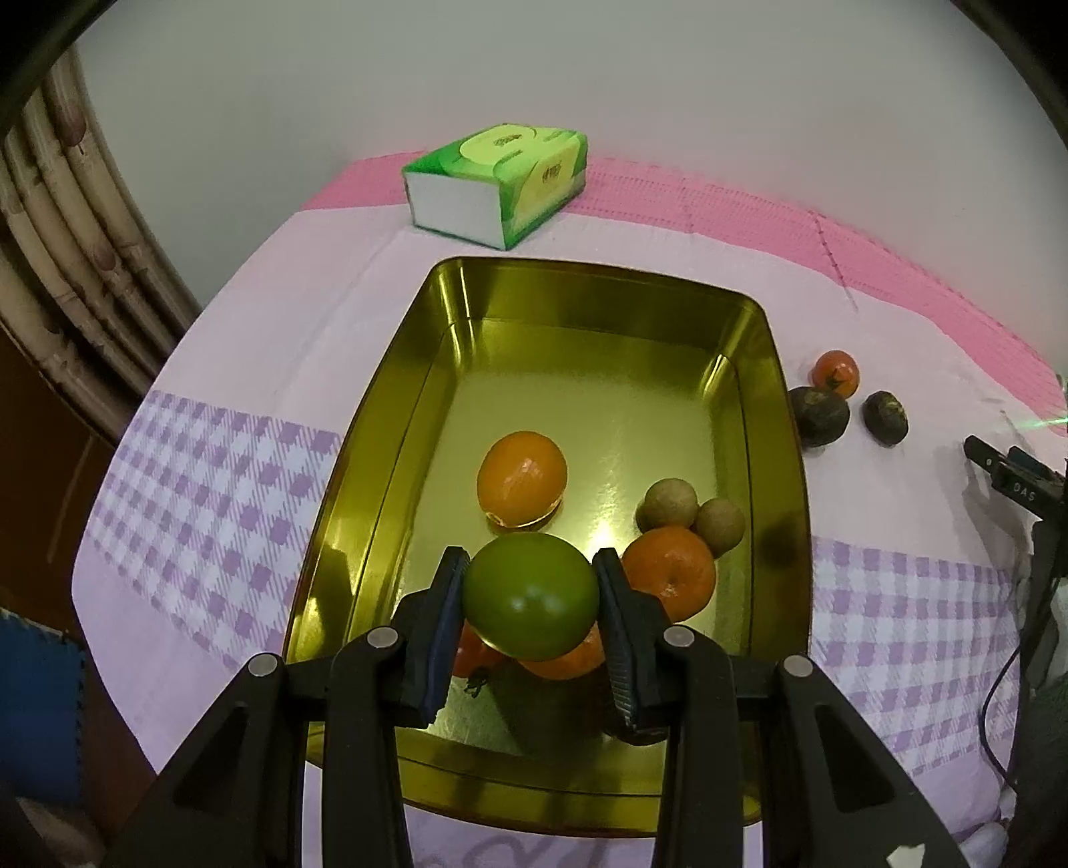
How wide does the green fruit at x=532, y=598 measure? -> Side to side, the width of the green fruit at x=532, y=598 is about 34 mm.
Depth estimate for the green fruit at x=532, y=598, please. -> From the viewpoint of this photo, the green fruit at x=532, y=598 is 92 mm away.
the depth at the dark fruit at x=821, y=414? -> The dark fruit at x=821, y=414 lies at roughly 176 mm from the camera.
